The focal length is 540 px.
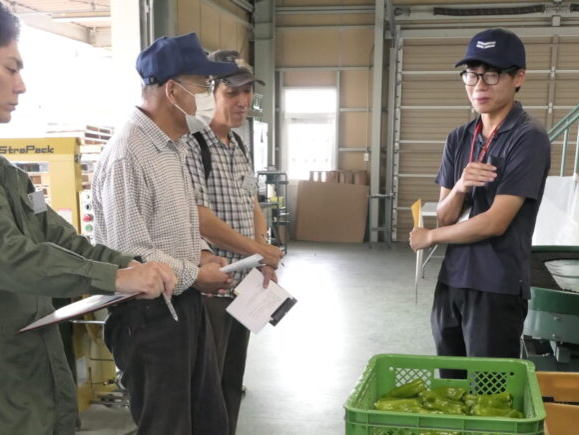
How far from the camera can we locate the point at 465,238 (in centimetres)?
180

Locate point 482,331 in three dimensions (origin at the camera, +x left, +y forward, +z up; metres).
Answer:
(-0.63, 1.77, -0.37)

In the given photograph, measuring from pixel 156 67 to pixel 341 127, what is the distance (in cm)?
823

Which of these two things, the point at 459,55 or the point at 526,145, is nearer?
the point at 526,145

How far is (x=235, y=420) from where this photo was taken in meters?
2.47

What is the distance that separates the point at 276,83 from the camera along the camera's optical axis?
32.0ft

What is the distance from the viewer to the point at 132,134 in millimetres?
1605

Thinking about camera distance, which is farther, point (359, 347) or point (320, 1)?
point (320, 1)

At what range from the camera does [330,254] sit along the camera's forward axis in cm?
842

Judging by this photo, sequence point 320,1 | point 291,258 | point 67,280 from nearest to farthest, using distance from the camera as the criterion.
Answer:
point 67,280 → point 291,258 → point 320,1

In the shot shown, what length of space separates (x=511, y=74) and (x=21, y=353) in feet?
5.47

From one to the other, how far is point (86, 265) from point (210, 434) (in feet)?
2.99

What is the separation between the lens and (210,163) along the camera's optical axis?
210 cm

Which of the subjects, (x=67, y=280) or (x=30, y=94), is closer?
(x=67, y=280)

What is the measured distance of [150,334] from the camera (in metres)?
1.58

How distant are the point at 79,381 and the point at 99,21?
5287mm

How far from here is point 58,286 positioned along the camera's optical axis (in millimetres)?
1139

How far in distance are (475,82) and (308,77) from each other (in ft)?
26.7

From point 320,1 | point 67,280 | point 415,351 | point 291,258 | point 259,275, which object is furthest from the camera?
point 320,1

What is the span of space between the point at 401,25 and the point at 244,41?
274cm

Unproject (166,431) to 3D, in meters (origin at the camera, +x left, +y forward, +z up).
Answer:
(0.37, 1.62, -0.64)

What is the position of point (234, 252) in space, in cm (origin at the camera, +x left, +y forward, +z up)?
(22, 213, -14)

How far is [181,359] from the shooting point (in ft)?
5.34
